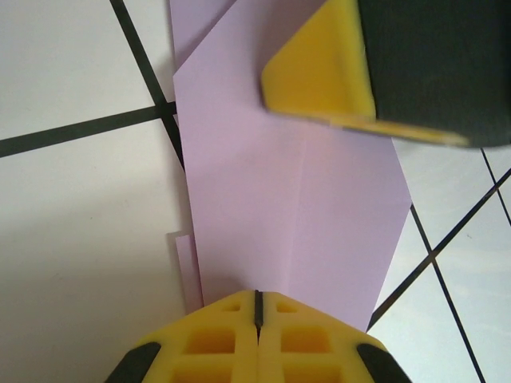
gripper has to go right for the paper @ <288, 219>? Yes.
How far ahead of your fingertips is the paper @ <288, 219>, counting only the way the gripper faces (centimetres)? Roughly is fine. 3 cm.
